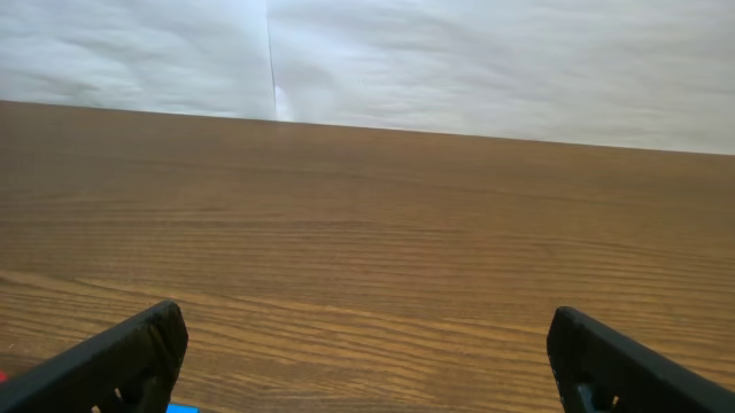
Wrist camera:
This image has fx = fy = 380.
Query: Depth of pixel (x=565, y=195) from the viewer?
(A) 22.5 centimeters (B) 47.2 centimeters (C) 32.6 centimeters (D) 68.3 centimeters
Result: (B)
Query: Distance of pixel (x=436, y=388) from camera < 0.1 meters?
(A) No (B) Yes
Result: (A)
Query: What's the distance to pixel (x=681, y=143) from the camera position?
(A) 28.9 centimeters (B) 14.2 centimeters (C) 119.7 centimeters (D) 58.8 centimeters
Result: (D)
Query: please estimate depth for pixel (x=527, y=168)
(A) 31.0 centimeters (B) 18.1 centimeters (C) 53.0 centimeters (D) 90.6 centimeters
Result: (C)
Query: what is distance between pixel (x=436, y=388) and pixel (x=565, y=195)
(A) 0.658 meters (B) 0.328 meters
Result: (B)
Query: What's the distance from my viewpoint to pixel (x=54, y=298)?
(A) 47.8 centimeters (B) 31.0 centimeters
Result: (B)
